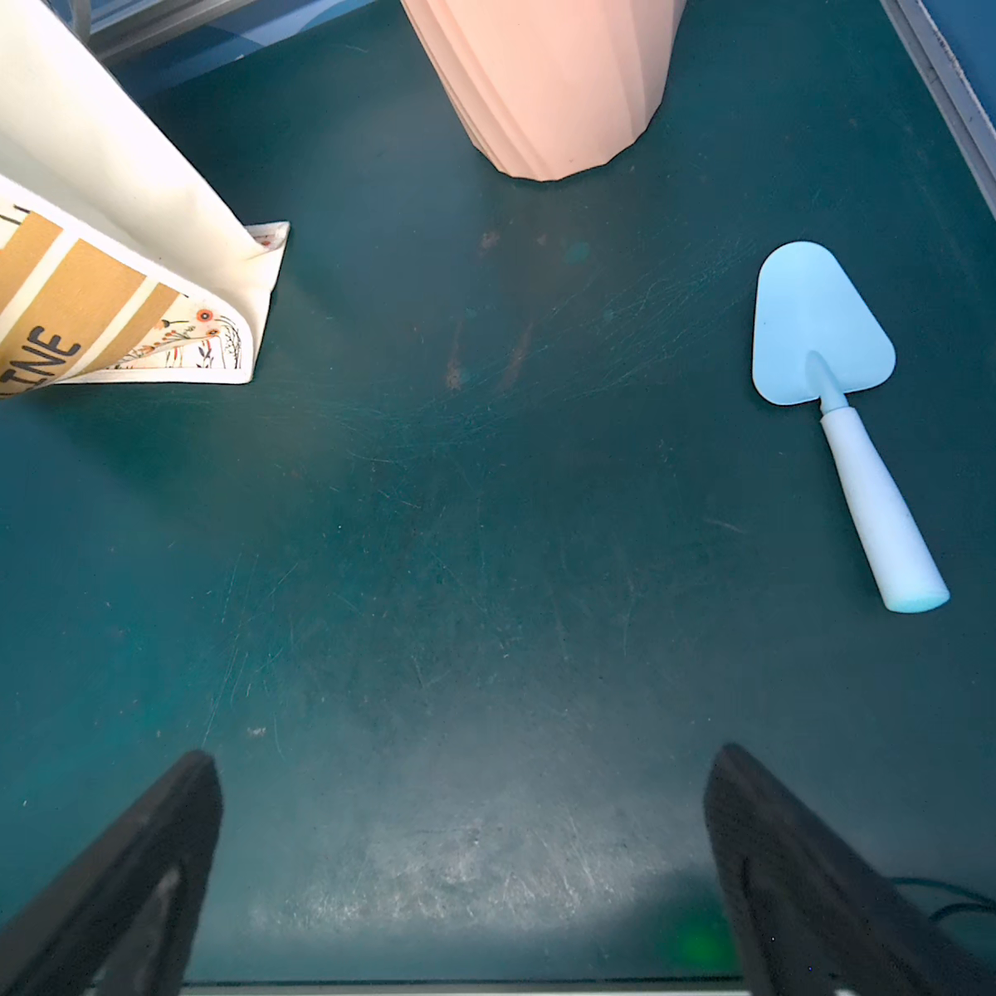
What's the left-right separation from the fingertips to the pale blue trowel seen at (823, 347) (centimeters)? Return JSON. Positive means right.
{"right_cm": 21.8}

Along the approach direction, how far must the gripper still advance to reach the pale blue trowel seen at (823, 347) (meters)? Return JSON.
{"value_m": 0.265}

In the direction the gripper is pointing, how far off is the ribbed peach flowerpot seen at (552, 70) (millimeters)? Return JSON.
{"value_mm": 329}

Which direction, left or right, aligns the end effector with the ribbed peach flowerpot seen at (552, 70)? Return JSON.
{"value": "right"}

